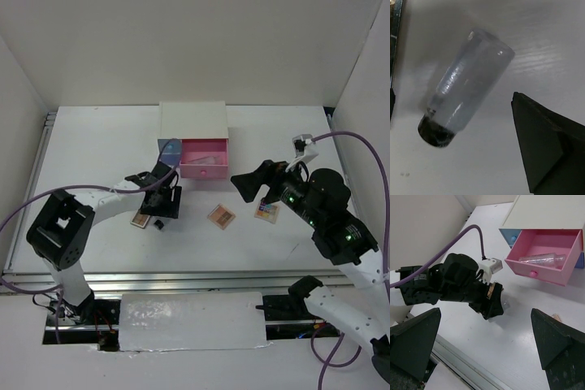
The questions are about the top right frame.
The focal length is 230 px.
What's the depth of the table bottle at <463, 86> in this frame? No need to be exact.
152 mm
